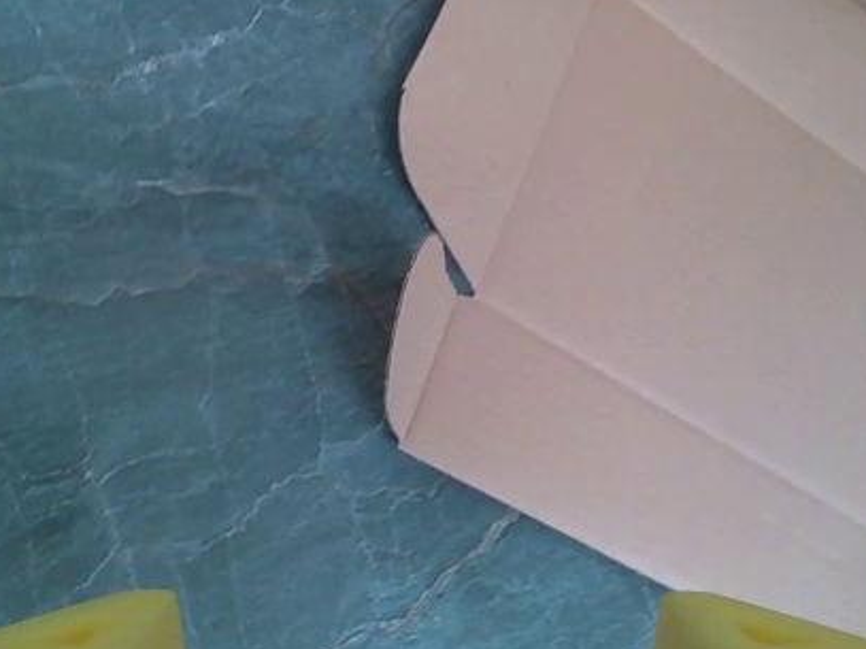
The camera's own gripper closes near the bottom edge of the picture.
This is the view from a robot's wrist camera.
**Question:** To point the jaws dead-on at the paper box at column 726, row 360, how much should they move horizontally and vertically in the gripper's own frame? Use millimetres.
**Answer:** The gripper should go 81 mm to the right and 33 mm down.

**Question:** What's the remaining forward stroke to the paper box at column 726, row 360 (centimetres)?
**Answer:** 12.6 cm ahead.

